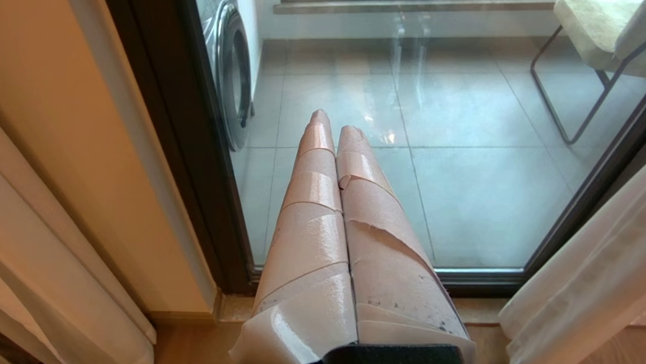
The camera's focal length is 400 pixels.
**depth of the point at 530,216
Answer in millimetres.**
about 1060 mm

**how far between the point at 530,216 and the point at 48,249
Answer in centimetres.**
about 109.8 cm

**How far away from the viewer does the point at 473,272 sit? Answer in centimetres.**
about 127.7 cm

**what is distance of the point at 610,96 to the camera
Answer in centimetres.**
about 76.9 cm

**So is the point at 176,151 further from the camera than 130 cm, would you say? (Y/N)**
N

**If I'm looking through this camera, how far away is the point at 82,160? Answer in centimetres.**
about 67.1 cm

